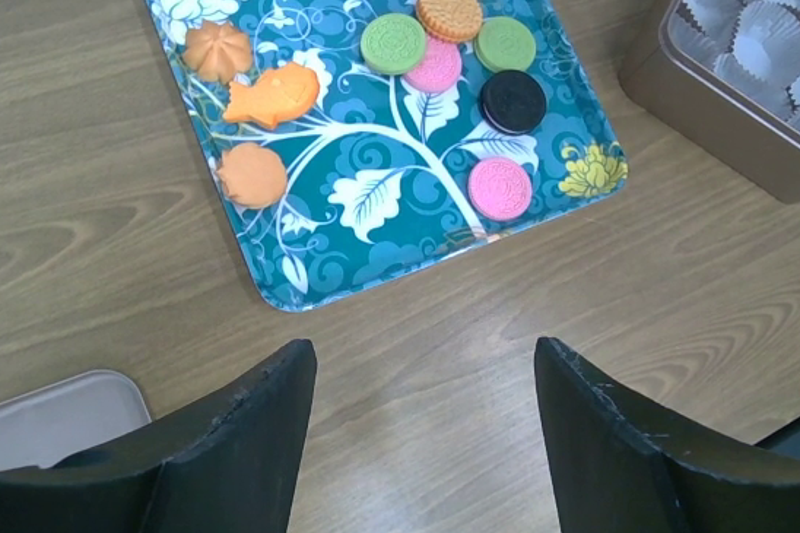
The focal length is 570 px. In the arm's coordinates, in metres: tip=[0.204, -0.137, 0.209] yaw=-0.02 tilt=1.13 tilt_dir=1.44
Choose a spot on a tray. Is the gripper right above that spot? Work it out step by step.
Tray: pixel (374, 208)
Spot straight below the gripper: (356, 392)
Gap right in the image ≈ 0.009 m
Gap up in the image ≈ 0.115 m
Image right, in the arm's axes = (cos(yaw), sin(yaw)) = (cos(-0.02), sin(-0.02)) = (1.000, -0.020)
Image up, in the arm's axes = (-sin(yaw), cos(yaw)) = (0.020, 1.000)
Move = gap right × image right + gap up × image up = 0.009 × (1.000, -0.020) + 0.115 × (0.020, 1.000) = (0.011, 0.115) m
New position = tip + move = (0.204, -0.137) + (0.011, 0.115) = (0.215, -0.022) m
Distance to move = √(0.011² + 0.115²) = 0.116 m
Lined up (within 0.02 m)? 0.116 ≥ 0.02, so no
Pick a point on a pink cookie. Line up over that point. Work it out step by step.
Pink cookie: pixel (498, 184)
Spot straight below the gripper: (356, 392)
Gap right in the image ≈ 0.090 m
Gap up in the image ≈ 0.136 m
Image right, in the arm's axes = (cos(yaw), sin(yaw)) = (cos(-0.02), sin(-0.02)) = (1.000, -0.020)
Image up, in the arm's axes = (-sin(yaw), cos(yaw)) = (0.020, 1.000)
Move = gap right × image right + gap up × image up = 0.090 × (1.000, -0.020) + 0.136 × (0.020, 1.000) = (0.093, 0.134) m
New position = tip + move = (0.204, -0.137) + (0.093, 0.134) = (0.297, -0.003) m
Distance to move = √(0.093² + 0.134²) = 0.163 m
Lined up before the move (within 0.02 m)? 0.163 ≥ 0.02, so no
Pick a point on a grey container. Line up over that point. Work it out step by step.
Grey container: pixel (660, 76)
Spot straight below the gripper: (356, 392)
Gap right in the image ≈ 0.209 m
Gap up in the image ≈ 0.220 m
Image right, in the arm's axes = (cos(yaw), sin(yaw)) = (cos(-0.02), sin(-0.02)) = (1.000, -0.020)
Image up, in the arm's axes = (-sin(yaw), cos(yaw)) = (0.020, 1.000)
Move = gap right × image right + gap up × image up = 0.209 × (1.000, -0.020) + 0.220 × (0.020, 1.000) = (0.213, 0.216) m
New position = tip + move = (0.204, -0.137) + (0.213, 0.216) = (0.417, 0.079) m
Distance to move = √(0.213² + 0.216²) = 0.303 m
Lined up before the move (within 0.02 m)? 0.303 ≥ 0.02, so no
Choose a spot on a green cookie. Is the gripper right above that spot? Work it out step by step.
Green cookie: pixel (393, 43)
Spot straight below the gripper: (356, 392)
Gap right in the image ≈ 0.017 m
Gap up in the image ≈ 0.226 m
Image right, in the arm's axes = (cos(yaw), sin(yaw)) = (cos(-0.02), sin(-0.02)) = (1.000, -0.020)
Image up, in the arm's axes = (-sin(yaw), cos(yaw)) = (0.020, 1.000)
Move = gap right × image right + gap up × image up = 0.017 × (1.000, -0.020) + 0.226 × (0.020, 1.000) = (0.022, 0.226) m
New position = tip + move = (0.204, -0.137) + (0.022, 0.226) = (0.226, 0.089) m
Distance to move = √(0.022² + 0.226²) = 0.227 m
Lined up (within 0.02 m)? 0.227 ≥ 0.02, so no
